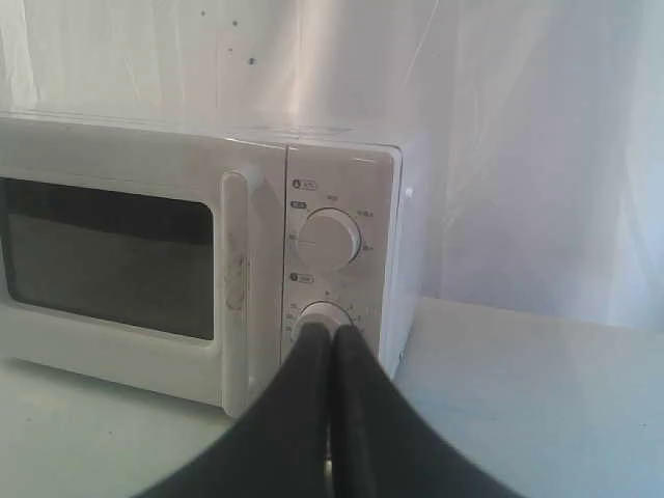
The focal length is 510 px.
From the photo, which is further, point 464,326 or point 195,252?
point 464,326

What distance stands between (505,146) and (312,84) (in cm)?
31.6

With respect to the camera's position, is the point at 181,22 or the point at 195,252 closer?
the point at 195,252

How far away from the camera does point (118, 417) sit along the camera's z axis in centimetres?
46.6

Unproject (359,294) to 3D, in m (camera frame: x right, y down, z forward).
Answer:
(0.022, 0.050, 0.390)

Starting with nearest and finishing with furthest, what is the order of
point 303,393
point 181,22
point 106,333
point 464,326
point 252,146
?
point 303,393 → point 252,146 → point 106,333 → point 464,326 → point 181,22

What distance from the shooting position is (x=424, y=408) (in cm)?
49.9

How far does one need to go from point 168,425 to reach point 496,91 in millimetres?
616

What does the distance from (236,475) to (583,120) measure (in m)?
0.79

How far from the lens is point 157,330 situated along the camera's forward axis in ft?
1.58

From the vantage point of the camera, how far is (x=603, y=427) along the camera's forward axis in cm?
48.5

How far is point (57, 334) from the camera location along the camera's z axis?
50.5cm

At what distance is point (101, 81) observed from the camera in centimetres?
93.6

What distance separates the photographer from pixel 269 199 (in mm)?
390

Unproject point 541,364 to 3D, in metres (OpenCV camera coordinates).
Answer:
(0.244, 0.158, 0.597)

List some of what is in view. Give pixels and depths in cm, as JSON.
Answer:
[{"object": "handle", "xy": [237, 292], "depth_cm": 38.2}]

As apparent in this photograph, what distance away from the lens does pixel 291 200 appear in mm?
385

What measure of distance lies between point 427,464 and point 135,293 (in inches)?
17.95
